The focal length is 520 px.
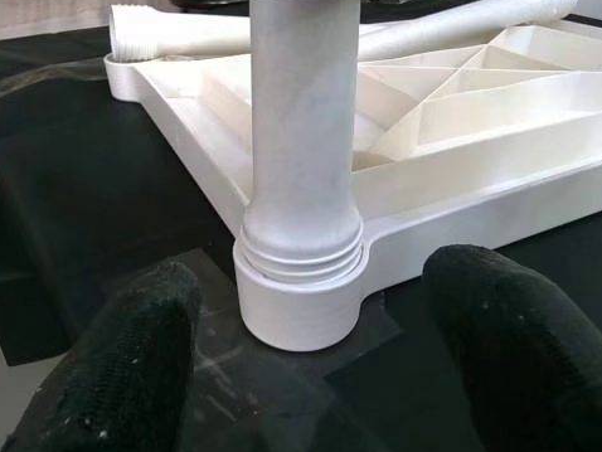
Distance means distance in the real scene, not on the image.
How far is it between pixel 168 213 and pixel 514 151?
18.6 centimetres

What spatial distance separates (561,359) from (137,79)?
15.78 inches

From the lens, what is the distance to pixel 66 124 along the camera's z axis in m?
0.388

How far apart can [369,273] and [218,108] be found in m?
0.195

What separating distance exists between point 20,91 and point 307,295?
381 millimetres

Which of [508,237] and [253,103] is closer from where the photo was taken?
[253,103]

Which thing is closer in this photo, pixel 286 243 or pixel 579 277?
pixel 286 243

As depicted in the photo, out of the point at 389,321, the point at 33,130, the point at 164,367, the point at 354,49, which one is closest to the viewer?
the point at 164,367

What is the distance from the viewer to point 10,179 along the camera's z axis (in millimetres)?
322

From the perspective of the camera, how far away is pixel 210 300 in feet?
0.769

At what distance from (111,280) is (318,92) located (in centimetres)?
14.7

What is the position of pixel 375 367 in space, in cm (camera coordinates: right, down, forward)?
(3.0, 5.7, 21.0)

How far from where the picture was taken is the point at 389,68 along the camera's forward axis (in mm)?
410

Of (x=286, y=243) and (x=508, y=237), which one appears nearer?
(x=286, y=243)

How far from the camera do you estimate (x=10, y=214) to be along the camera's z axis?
30.5 centimetres

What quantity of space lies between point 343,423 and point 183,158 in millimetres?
210

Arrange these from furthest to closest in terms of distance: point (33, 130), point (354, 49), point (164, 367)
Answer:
point (33, 130) > point (354, 49) > point (164, 367)

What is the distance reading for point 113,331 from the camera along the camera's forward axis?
0.074 metres

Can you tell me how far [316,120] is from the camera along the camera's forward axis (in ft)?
0.532

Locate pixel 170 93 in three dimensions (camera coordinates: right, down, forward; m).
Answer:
(-0.101, -0.102, 0.388)

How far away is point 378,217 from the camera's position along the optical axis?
0.234m

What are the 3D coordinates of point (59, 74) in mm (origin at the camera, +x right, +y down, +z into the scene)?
(-224, -140, 460)

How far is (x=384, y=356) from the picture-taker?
0.214 meters
